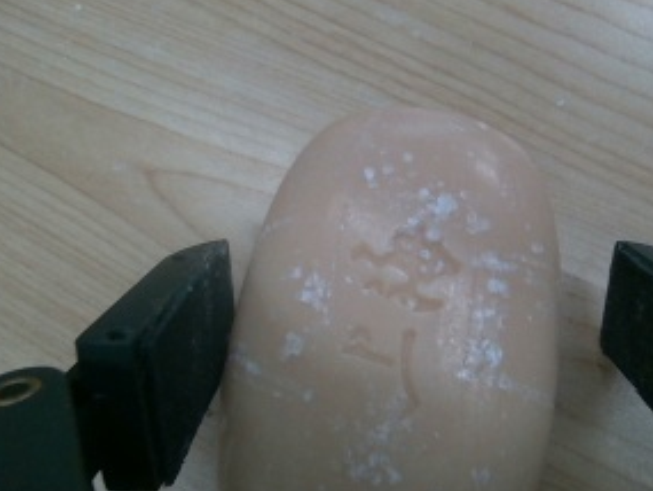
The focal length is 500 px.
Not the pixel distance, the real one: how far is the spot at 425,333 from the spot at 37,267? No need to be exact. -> ~9 cm
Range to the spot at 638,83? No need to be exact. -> It's 12 cm away.
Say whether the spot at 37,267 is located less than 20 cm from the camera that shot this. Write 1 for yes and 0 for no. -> 1
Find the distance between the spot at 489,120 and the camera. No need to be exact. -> Roughly 12 cm from the viewpoint.
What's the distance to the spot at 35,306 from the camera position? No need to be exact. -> 12 cm.
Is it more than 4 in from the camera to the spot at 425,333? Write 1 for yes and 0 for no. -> 0
